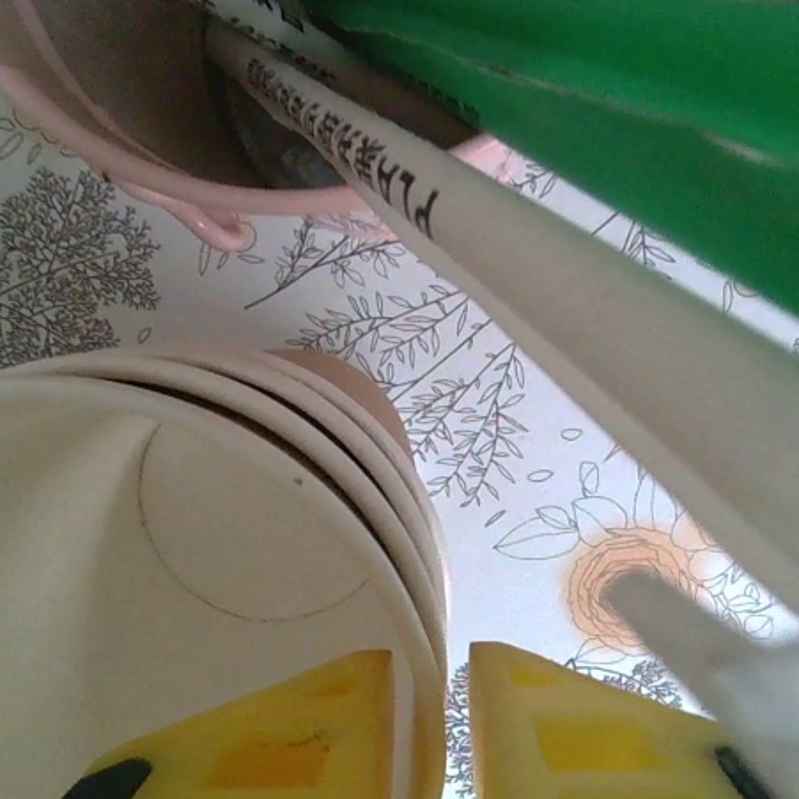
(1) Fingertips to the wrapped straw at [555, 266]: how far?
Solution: That's about 6.4 cm.
